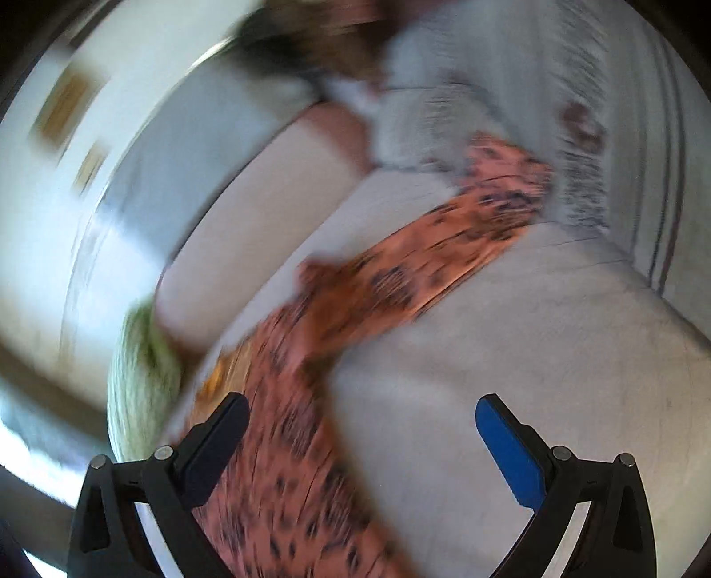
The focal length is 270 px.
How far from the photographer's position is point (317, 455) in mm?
257

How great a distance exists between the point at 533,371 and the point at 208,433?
21.0cm

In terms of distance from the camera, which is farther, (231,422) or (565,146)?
(565,146)

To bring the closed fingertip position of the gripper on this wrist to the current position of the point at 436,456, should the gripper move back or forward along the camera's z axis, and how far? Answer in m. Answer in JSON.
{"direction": "forward", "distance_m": 0.062}

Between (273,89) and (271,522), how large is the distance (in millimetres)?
878

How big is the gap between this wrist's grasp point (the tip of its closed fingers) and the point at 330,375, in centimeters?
20.1

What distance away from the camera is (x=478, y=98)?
10.11 inches

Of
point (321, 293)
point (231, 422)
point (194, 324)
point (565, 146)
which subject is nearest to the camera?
point (231, 422)

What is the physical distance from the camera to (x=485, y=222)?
28.2cm

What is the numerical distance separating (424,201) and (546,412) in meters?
0.328

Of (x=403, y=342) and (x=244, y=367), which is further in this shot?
(x=244, y=367)

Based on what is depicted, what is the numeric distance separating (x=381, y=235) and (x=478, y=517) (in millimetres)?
369

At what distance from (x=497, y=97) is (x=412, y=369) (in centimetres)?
33.9

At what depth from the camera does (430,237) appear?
325 millimetres

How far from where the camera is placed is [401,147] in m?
0.427

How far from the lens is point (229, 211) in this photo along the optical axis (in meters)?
0.544

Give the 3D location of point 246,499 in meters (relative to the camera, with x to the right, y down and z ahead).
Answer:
(-0.153, 0.254, 0.284)

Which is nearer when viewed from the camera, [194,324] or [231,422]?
[231,422]

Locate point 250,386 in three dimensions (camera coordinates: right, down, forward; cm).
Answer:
(-18.0, 12.5, 41.7)

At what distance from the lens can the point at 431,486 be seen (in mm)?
178

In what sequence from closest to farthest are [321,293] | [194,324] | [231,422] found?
[231,422]
[321,293]
[194,324]

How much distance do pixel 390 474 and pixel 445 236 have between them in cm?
26.4

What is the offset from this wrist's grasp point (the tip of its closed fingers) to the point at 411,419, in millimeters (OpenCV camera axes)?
(44, 59, 97)

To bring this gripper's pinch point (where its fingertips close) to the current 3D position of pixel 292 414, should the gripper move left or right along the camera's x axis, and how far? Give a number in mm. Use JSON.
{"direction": "left", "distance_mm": 85}

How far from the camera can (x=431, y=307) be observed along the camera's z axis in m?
0.281

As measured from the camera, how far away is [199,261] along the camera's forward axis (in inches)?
22.91

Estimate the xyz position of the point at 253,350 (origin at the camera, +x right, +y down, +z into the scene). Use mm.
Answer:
(-192, 71, 465)
